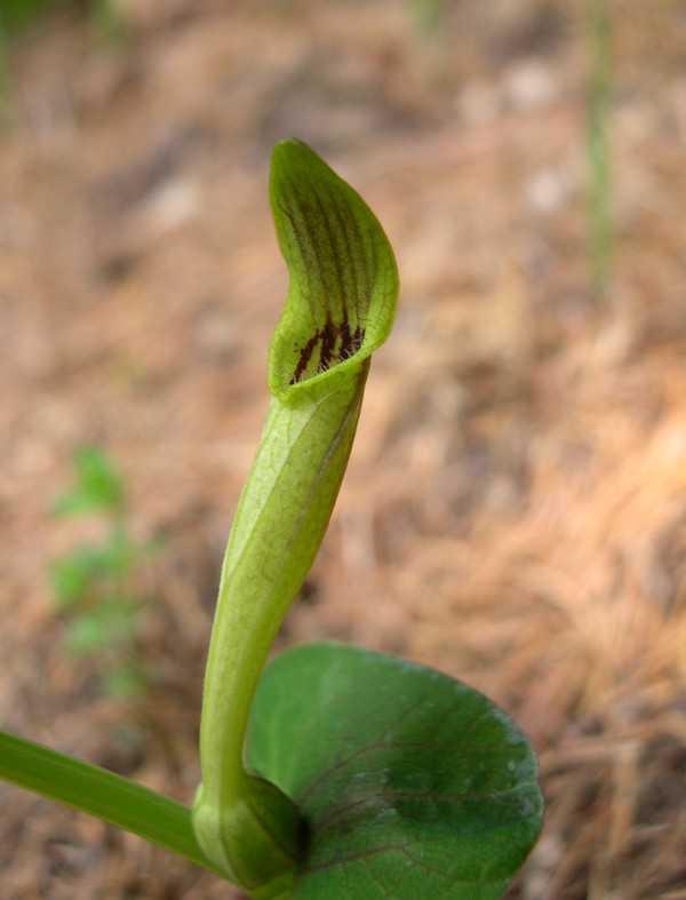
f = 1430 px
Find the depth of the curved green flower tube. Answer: That's 8.5 centimetres.
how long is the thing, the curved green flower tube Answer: I'd guess 4.2 centimetres.
